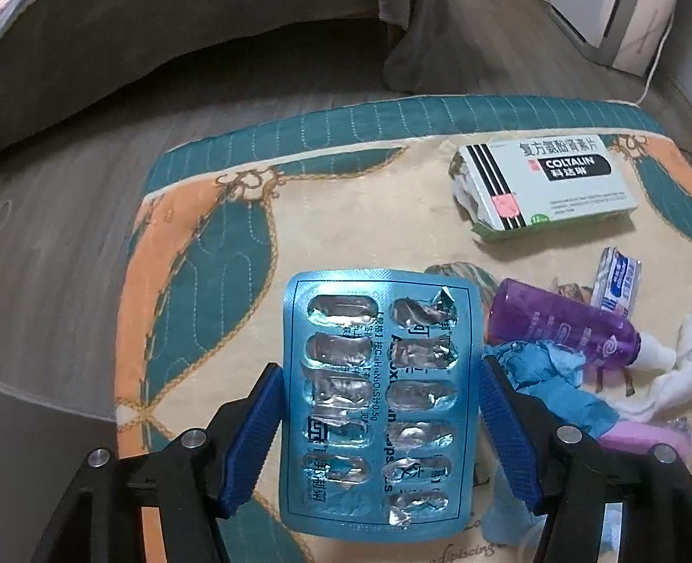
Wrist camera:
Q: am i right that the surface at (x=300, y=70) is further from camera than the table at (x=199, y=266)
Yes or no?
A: yes
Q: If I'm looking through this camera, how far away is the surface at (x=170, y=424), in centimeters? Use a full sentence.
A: The distance between the lens and the surface at (x=170, y=424) is 17.4 cm.
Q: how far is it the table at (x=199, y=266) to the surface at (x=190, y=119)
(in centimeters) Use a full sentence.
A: The Euclidean distance from the table at (x=199, y=266) to the surface at (x=190, y=119) measures 61.2 cm.
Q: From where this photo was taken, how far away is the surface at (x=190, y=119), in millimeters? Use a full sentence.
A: In this image, the depth of the surface at (x=190, y=119) is roughly 660 mm.
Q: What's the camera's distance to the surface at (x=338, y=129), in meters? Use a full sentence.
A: The range from the camera to the surface at (x=338, y=129) is 0.245 m.
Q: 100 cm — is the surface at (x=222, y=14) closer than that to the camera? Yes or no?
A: yes
